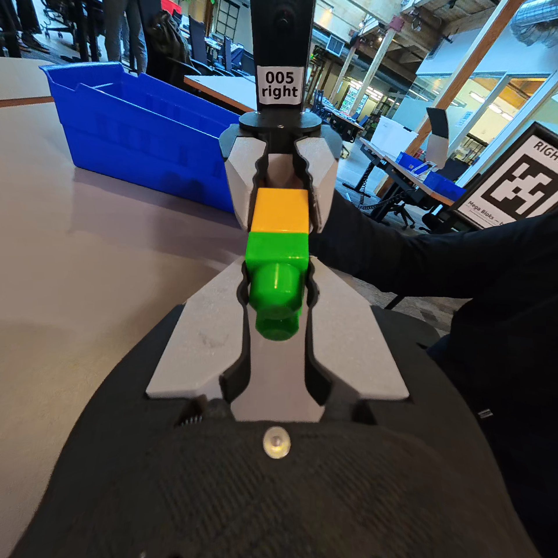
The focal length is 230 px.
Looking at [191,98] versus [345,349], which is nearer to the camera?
[345,349]

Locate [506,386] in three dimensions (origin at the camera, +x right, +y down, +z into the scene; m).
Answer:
(0.296, 0.140, 0.304)

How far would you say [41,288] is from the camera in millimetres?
187

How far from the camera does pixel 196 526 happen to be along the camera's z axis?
3.9 centimetres

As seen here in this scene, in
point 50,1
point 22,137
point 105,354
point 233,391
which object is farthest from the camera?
point 50,1

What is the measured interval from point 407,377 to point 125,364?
83 millimetres

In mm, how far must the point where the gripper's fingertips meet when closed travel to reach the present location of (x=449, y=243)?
390

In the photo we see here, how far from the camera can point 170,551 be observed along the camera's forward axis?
0.122 ft

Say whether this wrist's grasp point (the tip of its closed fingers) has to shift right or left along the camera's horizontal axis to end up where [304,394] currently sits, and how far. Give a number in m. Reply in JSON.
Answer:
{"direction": "right", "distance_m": 0.023}

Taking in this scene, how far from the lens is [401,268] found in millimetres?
426

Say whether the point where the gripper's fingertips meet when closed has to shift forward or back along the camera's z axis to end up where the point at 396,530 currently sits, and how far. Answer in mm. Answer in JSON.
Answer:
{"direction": "back", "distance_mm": 114}

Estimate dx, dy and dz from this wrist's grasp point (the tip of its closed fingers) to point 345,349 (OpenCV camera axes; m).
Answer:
(0.021, 0.037, -0.078)

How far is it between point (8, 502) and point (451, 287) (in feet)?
1.74

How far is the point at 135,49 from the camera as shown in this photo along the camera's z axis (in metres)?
3.13

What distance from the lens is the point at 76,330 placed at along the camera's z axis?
0.574ft

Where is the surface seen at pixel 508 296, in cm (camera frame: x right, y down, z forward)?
(33.2, 2.5, 34.0)

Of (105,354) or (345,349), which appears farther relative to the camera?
(105,354)

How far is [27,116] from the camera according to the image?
357 mm

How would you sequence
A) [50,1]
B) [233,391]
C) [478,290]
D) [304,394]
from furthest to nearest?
1. [50,1]
2. [478,290]
3. [304,394]
4. [233,391]

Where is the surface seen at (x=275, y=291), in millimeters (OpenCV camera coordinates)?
(-2, 6, 110)

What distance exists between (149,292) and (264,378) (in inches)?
5.26

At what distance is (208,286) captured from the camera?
0.10m

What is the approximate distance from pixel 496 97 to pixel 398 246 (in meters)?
5.95

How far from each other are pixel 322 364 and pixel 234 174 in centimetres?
13.0

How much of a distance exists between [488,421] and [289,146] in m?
0.42

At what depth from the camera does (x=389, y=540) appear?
3.8cm
